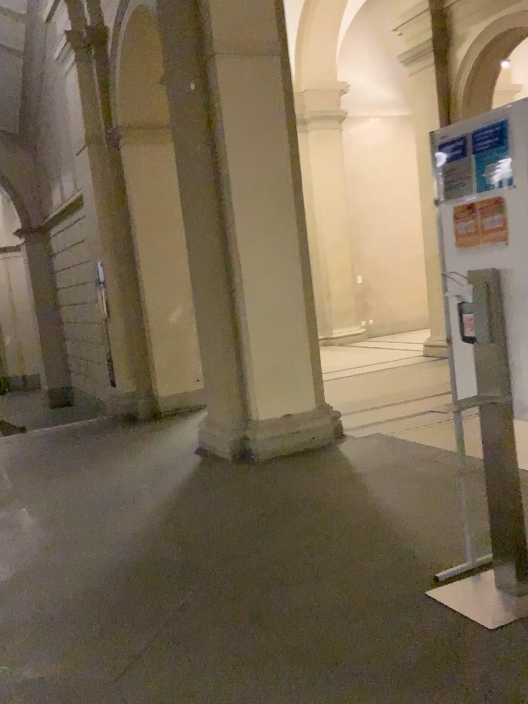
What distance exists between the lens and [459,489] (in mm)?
3283

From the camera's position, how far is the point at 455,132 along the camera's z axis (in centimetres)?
292

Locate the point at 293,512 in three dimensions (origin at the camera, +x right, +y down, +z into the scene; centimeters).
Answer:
(18, 96, 426)

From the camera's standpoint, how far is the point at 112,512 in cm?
463

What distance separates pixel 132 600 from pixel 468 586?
4.93 ft

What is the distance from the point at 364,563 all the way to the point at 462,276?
57.1 inches

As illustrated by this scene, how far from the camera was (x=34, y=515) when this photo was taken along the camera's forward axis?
15.5ft

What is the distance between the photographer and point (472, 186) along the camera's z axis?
2.89 m

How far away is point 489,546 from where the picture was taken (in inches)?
127

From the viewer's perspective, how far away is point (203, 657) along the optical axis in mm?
2712

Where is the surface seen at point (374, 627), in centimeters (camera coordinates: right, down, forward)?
(44, 109, 282)

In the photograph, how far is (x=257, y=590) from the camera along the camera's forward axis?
3.26m

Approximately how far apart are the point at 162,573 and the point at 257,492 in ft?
4.13

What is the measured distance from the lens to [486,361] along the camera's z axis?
9.52ft

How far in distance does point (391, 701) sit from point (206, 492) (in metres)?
2.64

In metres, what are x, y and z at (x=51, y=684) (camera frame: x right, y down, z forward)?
(-0.79, 1.24, 2.62)
